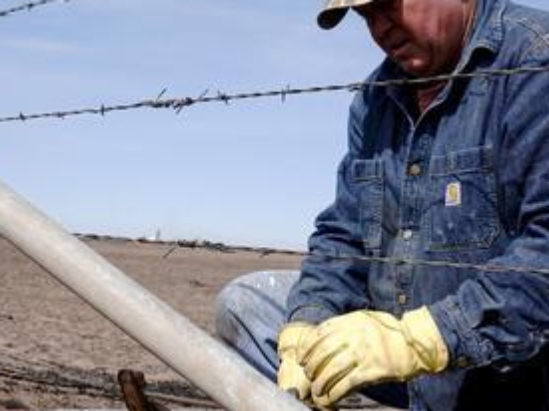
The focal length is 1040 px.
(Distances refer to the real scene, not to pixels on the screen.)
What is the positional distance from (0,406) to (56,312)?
4.91m

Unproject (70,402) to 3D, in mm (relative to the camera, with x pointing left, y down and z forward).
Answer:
(798, 771, 4135)

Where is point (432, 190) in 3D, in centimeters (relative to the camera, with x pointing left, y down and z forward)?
(-41, -4, 270)

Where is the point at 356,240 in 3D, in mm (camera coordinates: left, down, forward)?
(-240, 102, 3052)

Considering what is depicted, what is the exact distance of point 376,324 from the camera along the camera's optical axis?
220 cm

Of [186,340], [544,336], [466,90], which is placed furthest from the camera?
[466,90]

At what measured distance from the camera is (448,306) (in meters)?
2.23

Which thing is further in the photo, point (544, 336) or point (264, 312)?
point (264, 312)

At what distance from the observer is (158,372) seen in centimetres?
595

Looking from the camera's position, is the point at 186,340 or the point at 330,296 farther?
the point at 330,296

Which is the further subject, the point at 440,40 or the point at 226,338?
the point at 226,338

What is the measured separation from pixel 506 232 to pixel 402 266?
355 mm

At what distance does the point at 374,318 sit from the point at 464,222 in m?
0.51

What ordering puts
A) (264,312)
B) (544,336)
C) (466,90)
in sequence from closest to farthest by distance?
(544,336), (466,90), (264,312)

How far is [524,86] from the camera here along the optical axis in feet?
8.00

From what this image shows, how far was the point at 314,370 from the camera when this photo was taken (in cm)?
226

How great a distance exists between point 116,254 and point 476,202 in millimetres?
19935

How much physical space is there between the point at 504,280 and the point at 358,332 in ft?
1.10

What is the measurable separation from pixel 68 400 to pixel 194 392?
88cm

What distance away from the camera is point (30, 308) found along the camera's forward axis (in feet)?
28.2

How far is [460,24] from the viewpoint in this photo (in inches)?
104

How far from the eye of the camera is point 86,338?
23.2 feet

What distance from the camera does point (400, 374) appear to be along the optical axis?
2.17 meters
